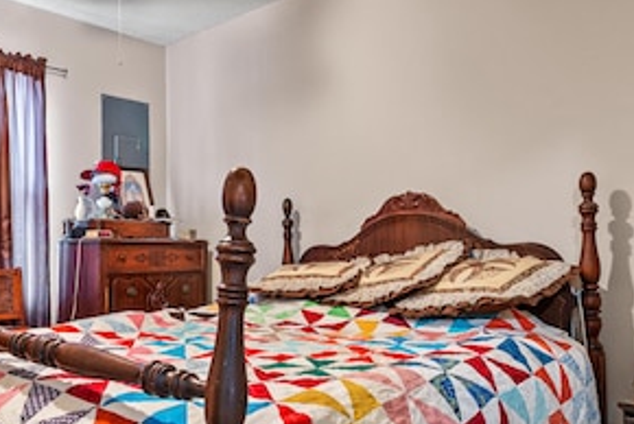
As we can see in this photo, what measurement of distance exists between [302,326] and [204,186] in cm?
199

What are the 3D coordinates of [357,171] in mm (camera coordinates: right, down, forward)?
(192, -223, 3674)

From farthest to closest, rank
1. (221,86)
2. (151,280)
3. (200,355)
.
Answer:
(221,86) → (151,280) → (200,355)

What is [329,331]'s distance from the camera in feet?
8.54

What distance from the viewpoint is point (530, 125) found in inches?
124

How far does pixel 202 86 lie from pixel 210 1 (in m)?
0.69

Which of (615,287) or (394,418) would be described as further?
(615,287)

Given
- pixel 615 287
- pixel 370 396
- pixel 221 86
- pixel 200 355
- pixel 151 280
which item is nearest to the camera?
pixel 370 396

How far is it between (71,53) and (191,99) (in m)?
0.92

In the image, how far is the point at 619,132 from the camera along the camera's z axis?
2.93 metres

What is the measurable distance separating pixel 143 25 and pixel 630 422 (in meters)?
3.51

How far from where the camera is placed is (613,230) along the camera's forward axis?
2.92 m

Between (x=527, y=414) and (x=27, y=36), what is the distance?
340 centimetres

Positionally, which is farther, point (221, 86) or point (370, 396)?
point (221, 86)

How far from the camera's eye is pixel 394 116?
139 inches

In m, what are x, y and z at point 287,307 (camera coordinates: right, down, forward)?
(-0.16, 0.46, 3.02)

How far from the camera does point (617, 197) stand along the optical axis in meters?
2.92

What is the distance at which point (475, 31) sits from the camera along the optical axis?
3303mm

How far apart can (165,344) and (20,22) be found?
103 inches

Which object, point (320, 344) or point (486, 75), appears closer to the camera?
point (320, 344)

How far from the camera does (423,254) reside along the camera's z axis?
10.4ft

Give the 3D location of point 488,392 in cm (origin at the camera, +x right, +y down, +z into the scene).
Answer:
(46, 51, 190)

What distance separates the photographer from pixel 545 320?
291 centimetres
